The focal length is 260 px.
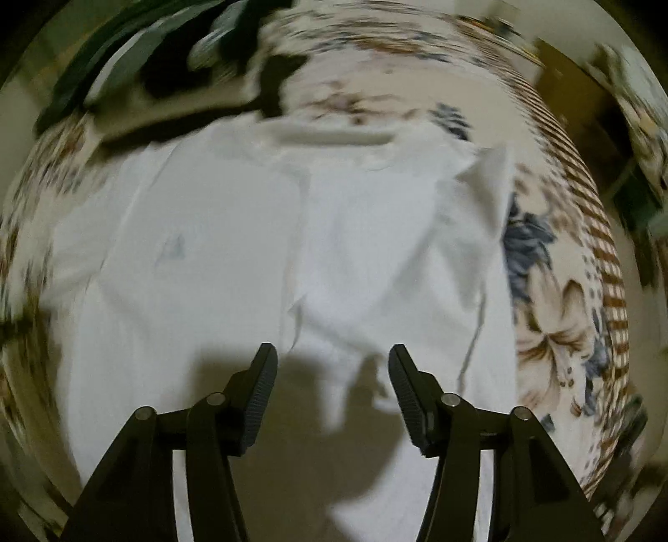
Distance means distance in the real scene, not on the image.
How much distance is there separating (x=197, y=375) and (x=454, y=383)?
185 mm

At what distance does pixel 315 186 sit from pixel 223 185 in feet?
0.304

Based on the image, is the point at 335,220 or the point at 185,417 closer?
the point at 185,417

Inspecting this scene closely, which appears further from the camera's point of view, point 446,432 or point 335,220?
point 335,220

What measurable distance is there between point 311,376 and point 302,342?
0.078 ft

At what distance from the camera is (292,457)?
14.4 centimetres

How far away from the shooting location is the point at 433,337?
0.159 meters

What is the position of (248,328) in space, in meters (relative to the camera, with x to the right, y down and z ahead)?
(-0.057, 0.033, 0.173)

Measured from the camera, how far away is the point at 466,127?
0.237 metres

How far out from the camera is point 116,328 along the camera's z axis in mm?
176

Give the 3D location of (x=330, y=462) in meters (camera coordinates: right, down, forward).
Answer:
(0.001, 0.121, 0.141)

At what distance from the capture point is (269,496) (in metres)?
0.134

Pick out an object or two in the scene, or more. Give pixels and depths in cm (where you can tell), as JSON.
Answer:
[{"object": "floral blanket", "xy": [555, 300]}, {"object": "white T-shirt", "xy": [234, 267], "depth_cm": 19.1}]

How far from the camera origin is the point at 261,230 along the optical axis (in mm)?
194

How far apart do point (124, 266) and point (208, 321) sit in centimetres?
13.0

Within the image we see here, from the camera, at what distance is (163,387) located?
15.7 centimetres

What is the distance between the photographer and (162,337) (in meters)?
0.175

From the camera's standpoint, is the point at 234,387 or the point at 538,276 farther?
the point at 538,276
